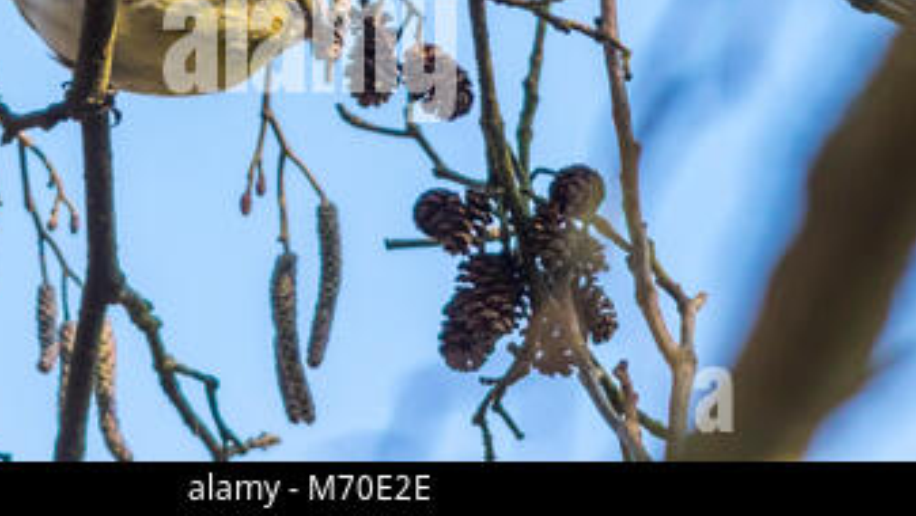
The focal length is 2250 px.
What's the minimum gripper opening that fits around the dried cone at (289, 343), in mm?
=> I'd say 7 mm.
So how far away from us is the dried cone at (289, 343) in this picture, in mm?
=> Maybe 582 mm.
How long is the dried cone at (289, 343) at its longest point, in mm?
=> Estimated 43 mm.
